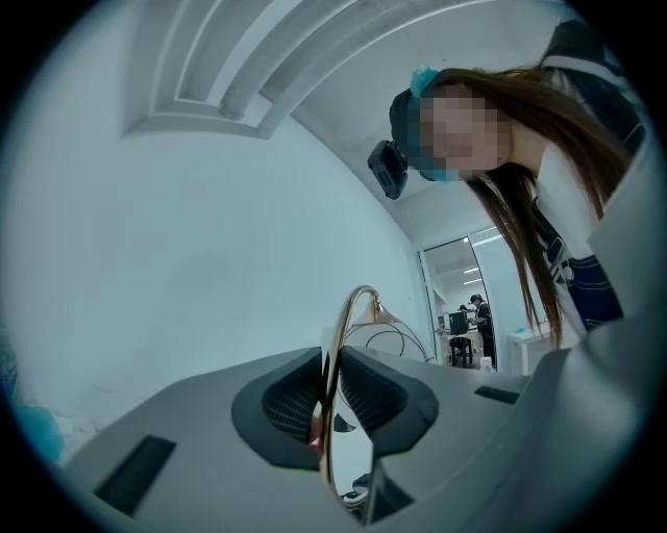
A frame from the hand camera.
What depth would a depth sensor at the camera report for the surface at (360, 370) (cm)?
=> 6.6 centimeters
Which is closest to the camera between the surface at (276, 162) and the surface at (250, 239)?
=> the surface at (250, 239)
Which is at less depth: the surface at (418, 267) or the surface at (244, 153)?
=> the surface at (244, 153)
